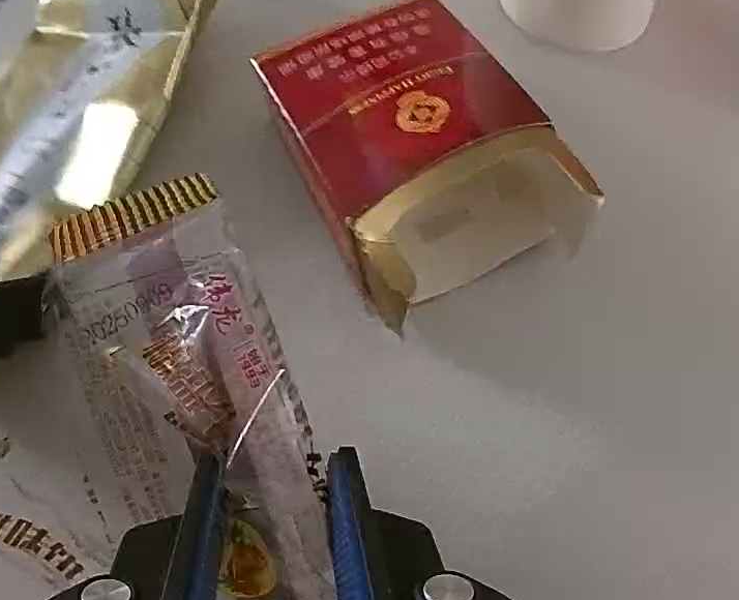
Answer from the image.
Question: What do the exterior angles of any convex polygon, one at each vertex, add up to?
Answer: They always add up to 360 degrees.

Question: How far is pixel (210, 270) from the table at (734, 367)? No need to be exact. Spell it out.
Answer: Five inches.

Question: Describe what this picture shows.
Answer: A gripper with blue-lined jaws is at a clear printed plastic wrapper on a pale surface, with an open red and gold box and other shiny packaging nearby.

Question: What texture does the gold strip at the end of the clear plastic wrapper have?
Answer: Ridged, with crimped lines

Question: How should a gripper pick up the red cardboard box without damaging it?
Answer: Grip it gently by its sides, since thin cardboard can be crushed easily.

